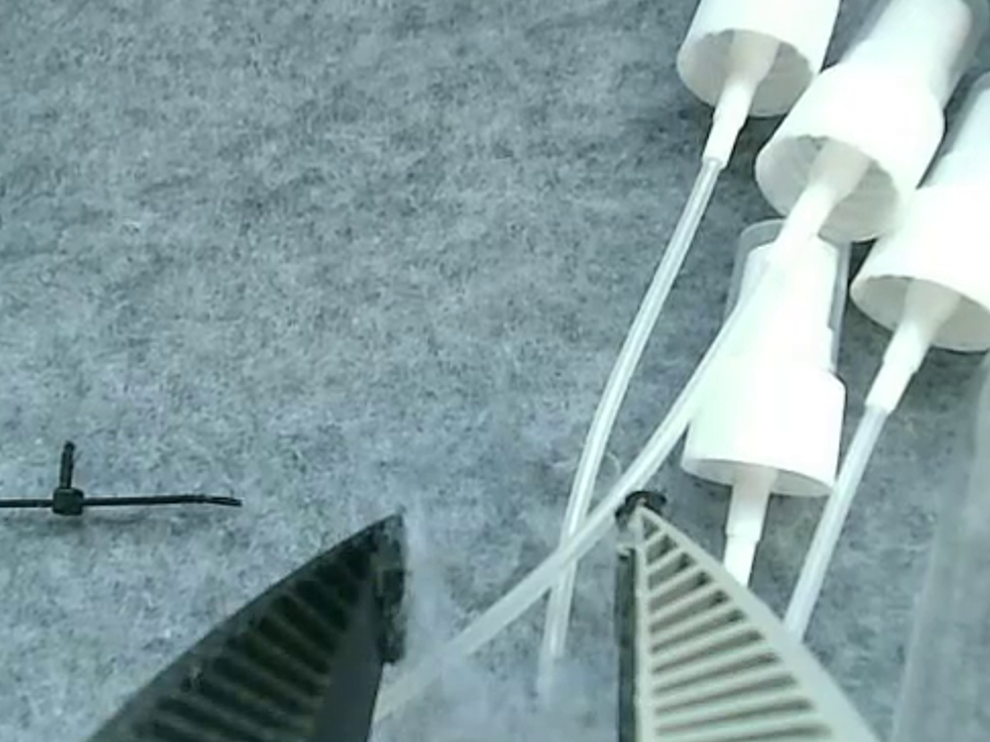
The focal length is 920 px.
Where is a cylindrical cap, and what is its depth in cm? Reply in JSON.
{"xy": [876, 104], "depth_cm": 14.0}
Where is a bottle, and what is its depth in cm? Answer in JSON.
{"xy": [986, 740], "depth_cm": 14.2}
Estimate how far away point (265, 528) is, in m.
0.17
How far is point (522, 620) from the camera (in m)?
0.16
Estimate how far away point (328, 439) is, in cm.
17.0
